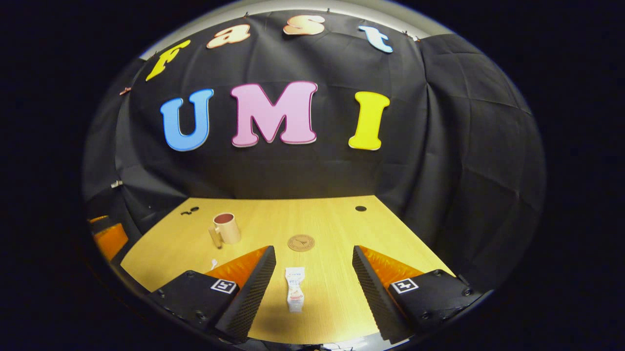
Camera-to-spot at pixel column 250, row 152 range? approximately 63.0 centimetres
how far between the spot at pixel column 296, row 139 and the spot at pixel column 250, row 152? approximately 20.9 centimetres
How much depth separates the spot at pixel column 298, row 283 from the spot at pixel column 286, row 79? approximately 23.5 centimetres
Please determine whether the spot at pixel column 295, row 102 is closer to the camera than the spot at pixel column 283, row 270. no
